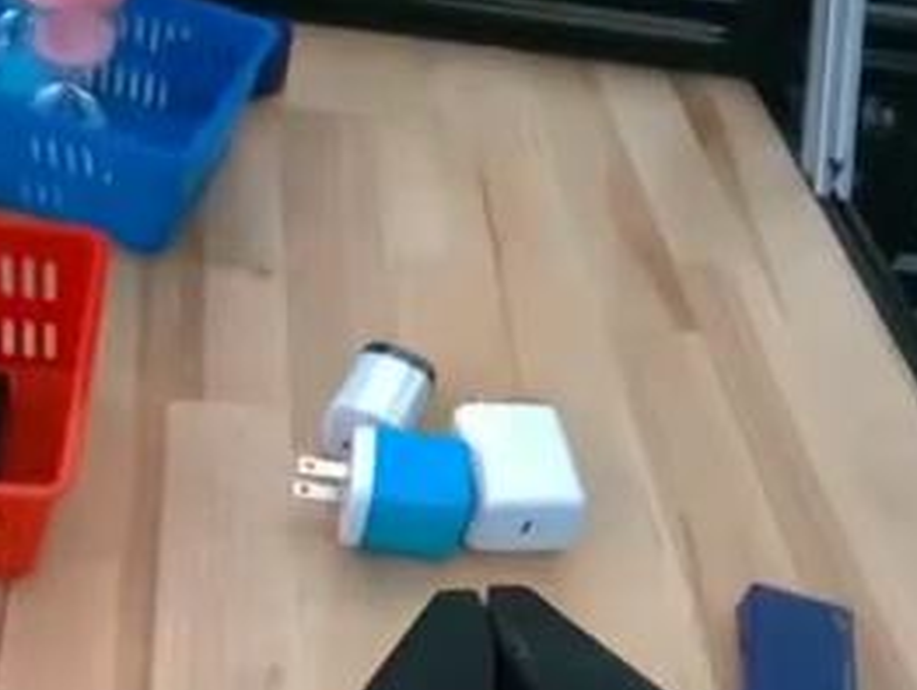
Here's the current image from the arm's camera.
**Question:** Figure out the length of the white plug at (530, 509). Measure in millimetres.
**Answer:** Around 51 millimetres

**Question:** How far back from the lens is the white plug at (530, 509)? Measure in millimetres.
**Answer:** Around 364 millimetres

